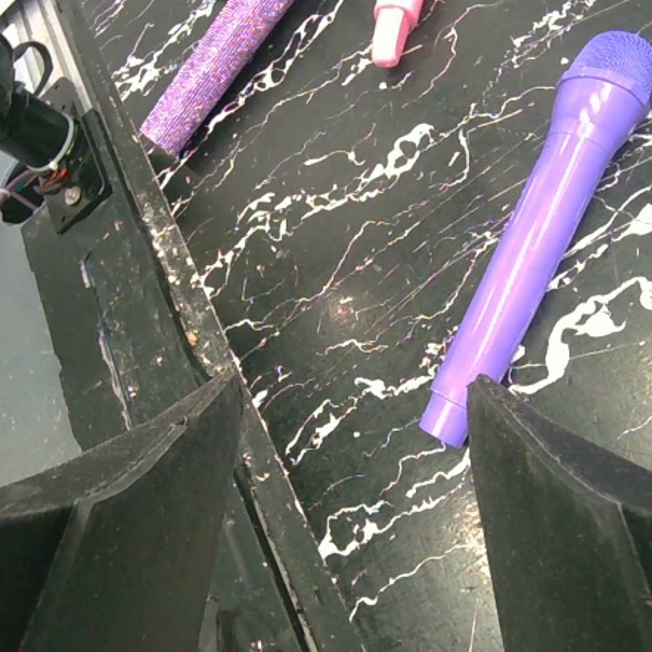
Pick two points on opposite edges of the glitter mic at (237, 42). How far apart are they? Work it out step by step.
Real size ≈ 4.1 cm
Edges: (212, 23), (253, 55)
Size in pixels = √((253 - 212)² + (55 - 23)²) = 52 px
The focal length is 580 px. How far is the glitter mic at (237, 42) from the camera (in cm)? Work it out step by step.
Depth = focal length × real size / size in pixels = 580 × 4.1 / 52 = 45.7 cm
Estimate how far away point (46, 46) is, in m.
0.674
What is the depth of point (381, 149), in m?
0.401
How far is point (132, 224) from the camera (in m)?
0.504
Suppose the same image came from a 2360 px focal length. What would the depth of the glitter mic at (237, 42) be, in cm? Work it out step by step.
Depth = focal length × real size / size in pixels = 2360 × 4.1 / 52 = 186.1 cm
